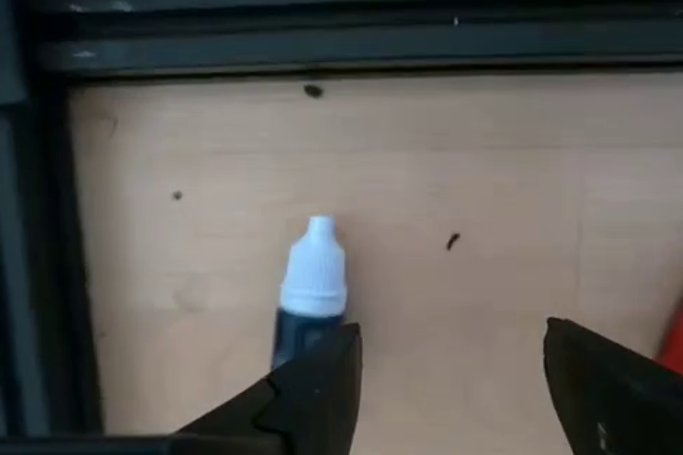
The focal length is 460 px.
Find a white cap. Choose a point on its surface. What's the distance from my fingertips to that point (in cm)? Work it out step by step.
Where the fingertips would meet: at (450, 332), depth ≈ 11.0 cm
White cap: at (313, 288), depth ≈ 11.9 cm
Ahead = object depth - fingertip depth = 11.9 - 11.0 = 0.9 cm
Right of the fingertips ≈ -3.4 cm
Down from the fingertips ≈ -1.0 cm
Total distance = √(ahead² + right² + down²) = √(0.9² + (-3.4)² + (-1.0)²) = 3.7 cm
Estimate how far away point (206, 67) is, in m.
0.111
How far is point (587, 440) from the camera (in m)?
0.085
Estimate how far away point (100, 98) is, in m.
0.130
